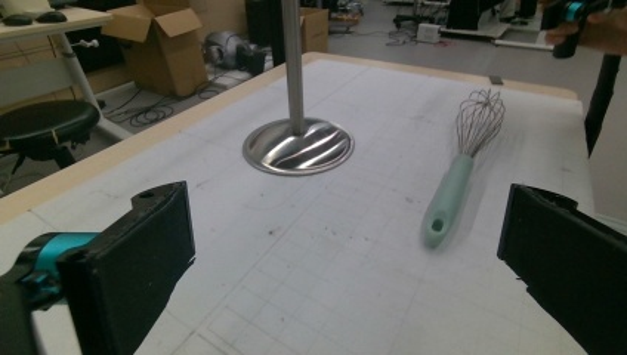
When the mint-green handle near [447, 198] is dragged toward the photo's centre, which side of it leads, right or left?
left
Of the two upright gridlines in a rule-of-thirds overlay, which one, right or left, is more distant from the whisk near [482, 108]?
left
